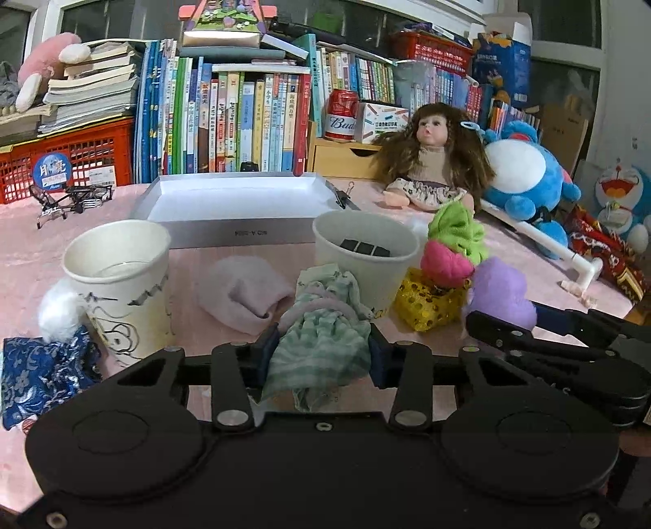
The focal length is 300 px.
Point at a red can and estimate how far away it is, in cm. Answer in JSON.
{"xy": [342, 107], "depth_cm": 58.4}
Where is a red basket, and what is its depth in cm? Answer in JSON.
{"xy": [446, 54], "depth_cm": 62.9}
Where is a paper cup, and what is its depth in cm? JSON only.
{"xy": [116, 265], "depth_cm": 17.9}
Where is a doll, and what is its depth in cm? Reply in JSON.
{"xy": [432, 164], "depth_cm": 54.7}
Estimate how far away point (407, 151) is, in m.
0.552
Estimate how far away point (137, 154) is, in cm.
49.4
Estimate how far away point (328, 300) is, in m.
0.142
